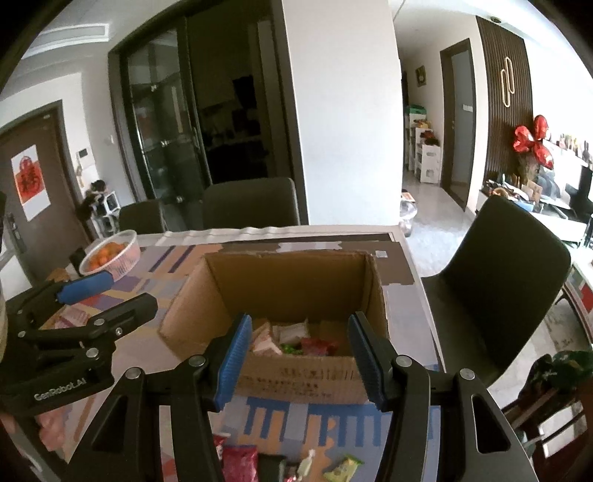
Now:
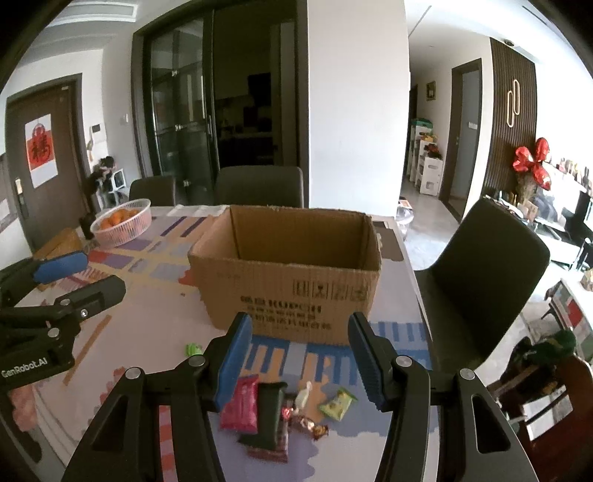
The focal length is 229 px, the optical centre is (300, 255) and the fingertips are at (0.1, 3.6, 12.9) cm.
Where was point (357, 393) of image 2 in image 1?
[364, 455]
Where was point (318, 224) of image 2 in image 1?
[311, 268]
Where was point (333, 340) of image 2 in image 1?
[336, 401]
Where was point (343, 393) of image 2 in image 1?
[348, 459]
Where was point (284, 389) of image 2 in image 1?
[285, 460]
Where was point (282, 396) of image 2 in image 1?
[283, 469]
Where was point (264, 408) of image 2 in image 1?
[265, 479]
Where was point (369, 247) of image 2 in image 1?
[373, 293]
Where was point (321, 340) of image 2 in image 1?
[324, 401]
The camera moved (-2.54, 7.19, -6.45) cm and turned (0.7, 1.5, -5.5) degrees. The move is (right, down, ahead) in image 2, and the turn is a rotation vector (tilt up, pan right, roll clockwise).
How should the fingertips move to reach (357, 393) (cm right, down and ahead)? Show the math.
In image 1: (364, 455)
Lens distortion: too large to triangulate
Estimated depth ≈ 25.5 cm
Right of the camera ≈ 7.6 cm
Down from the camera ≈ 18.2 cm
Offset = (right, down, depth) - fingertips = (7.6, 18.2, 25.5) - (0.1, 3.6, 12.9) = (7.5, 14.6, 12.6) cm
Would closing now pinch that exact spot? no
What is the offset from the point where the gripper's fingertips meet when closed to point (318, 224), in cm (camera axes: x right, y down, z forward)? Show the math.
In image 1: (311, 268)
Lens distortion: small
With the camera's turn undone = (311, 268) rotated by (-0.7, -1.5, 5.5) degrees = (304, 271)
Shift in y = 271 - 224 = 47 px
Pixels from centre = 271 - 255 = 16 px
Depth = (focal length × move down - pixels from centre × move ahead) / shift = (229 × 7.19 - 16 × (-6.45)) / 47 = (1646.51 - (-103.2)) / 47 = 1749.71 / 47 = 37.2 cm
Right of the camera = (x - centre x) × depth / focal length = (318 - 300) × 37.2 / 229 = 2.9 cm
Down from the camera = (y - centre y) × depth / focal length = (224 - 255) × 37.2 / 229 = -5.0 cm
Offset = (right, down, depth) - fingertips = (2.9, -5.0, 37.2) - (0.1, 3.6, 12.9) = (2.8, -8.6, 24.3) cm
Would closing now pinch that exact spot? no
